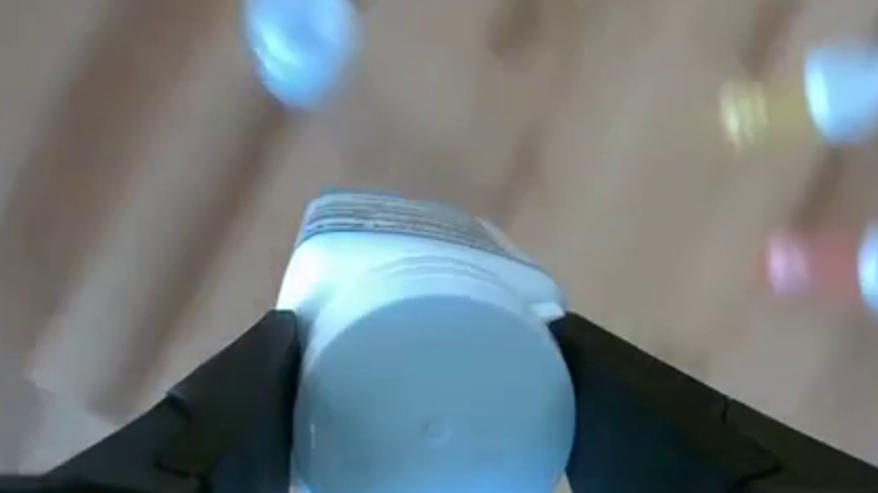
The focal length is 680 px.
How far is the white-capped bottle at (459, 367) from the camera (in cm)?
9.0
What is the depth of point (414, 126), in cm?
28.9
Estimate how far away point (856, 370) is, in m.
0.318
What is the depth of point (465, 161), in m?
0.292
